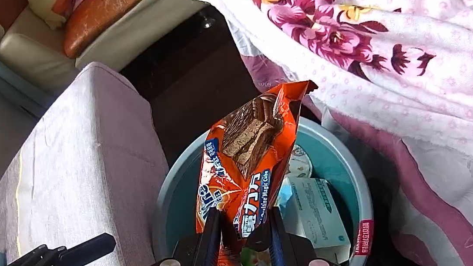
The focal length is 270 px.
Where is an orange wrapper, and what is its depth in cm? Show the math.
Position in the image: (247, 150)
Endpoints: (201, 162), (279, 189)
Apparent size = √((279 - 201)² + (189 - 162)²) = 83 px
Real size ≈ 3.9 cm
Distance from the camera = focal length · real size / apparent size = 270 · 3.9 / 83 = 12.7 cm
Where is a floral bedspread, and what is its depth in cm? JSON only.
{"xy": [435, 1], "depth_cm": 12.2}
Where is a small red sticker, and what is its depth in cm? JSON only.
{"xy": [365, 233], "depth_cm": 20.3}
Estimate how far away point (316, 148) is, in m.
0.291
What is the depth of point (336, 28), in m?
0.177
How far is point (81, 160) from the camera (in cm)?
31.5
